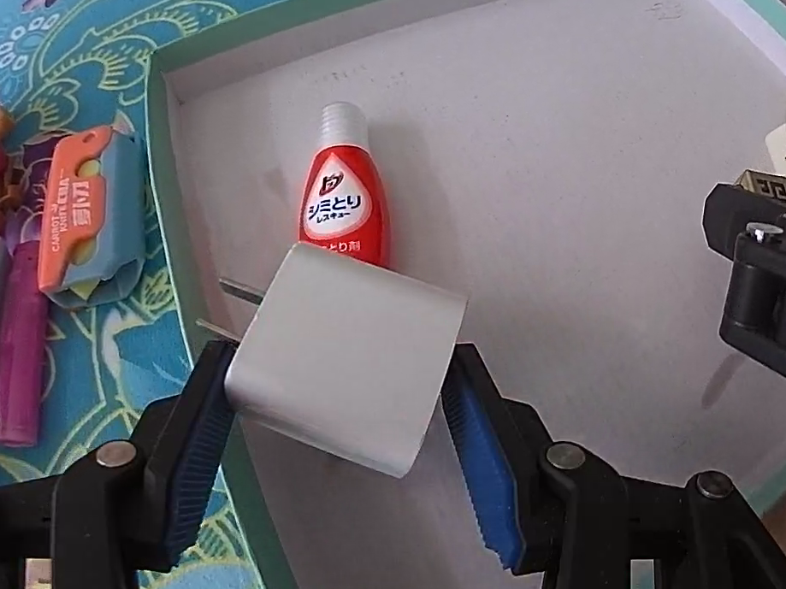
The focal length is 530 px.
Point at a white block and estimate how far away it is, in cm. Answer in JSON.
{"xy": [341, 360], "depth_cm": 10.6}
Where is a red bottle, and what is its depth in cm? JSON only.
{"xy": [341, 202], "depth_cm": 15.4}
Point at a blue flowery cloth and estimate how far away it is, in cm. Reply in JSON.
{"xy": [66, 32], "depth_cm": 25.7}
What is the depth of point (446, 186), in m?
0.176
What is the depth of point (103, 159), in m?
0.186
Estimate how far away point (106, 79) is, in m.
0.235
